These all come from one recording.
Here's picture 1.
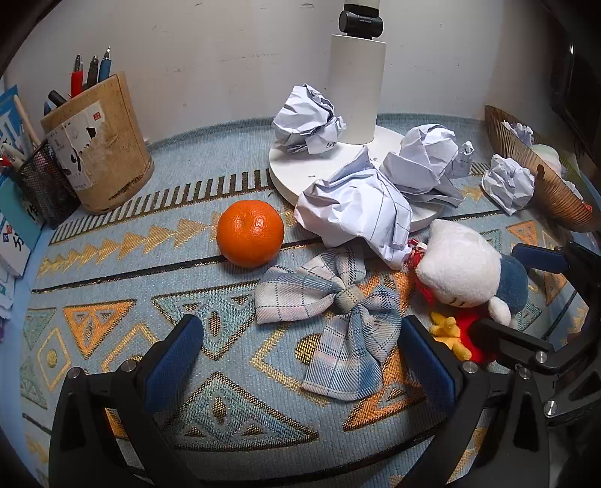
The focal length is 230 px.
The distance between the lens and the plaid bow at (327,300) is 14.6 cm.
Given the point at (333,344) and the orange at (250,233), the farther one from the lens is the orange at (250,233).
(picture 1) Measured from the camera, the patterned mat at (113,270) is 17.4 cm away.
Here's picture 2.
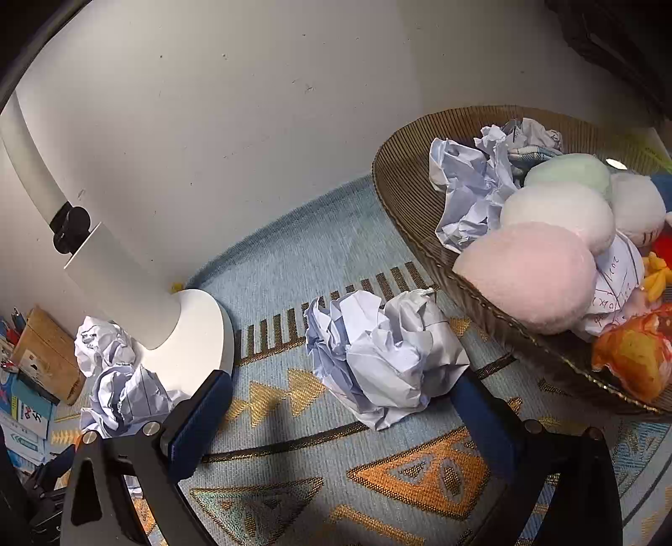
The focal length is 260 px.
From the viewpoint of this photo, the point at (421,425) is 11.5 cm away.
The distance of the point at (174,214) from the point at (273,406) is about 18.6 cm.
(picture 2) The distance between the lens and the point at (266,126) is 16.7 cm.
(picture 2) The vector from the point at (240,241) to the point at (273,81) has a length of 15.1 cm.
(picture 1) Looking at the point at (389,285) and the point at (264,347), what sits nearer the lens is the point at (264,347).
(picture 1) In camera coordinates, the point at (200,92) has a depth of 24.8 cm.
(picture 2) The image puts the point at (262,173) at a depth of 19.5 cm.
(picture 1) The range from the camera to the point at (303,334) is 14.7 cm.
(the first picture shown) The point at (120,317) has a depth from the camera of 14.7 cm.
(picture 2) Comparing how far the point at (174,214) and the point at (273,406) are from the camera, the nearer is the point at (273,406).
